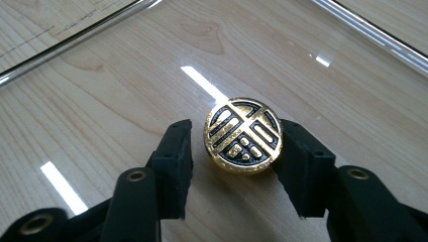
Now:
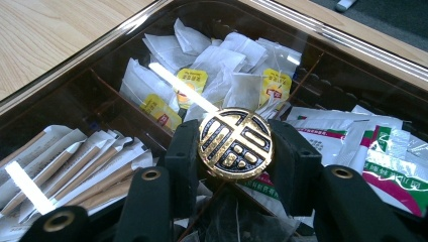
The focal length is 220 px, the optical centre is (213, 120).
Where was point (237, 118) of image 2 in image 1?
moved
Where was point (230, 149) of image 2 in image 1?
moved
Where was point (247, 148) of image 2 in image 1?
moved
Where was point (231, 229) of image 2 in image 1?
out of view
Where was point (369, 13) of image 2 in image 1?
out of view
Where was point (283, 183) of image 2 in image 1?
on the gripper
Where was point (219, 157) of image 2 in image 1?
moved
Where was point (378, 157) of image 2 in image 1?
out of view
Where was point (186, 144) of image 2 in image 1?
on the gripper
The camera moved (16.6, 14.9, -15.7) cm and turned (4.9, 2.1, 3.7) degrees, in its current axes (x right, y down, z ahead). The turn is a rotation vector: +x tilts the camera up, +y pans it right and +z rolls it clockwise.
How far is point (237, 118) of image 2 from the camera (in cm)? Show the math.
Match in image 1: it moved, so can't triangulate
Depth ≈ 9.7 cm
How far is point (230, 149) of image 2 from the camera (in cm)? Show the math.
Match in image 1: it moved, so can't triangulate
Depth ≈ 8.9 cm
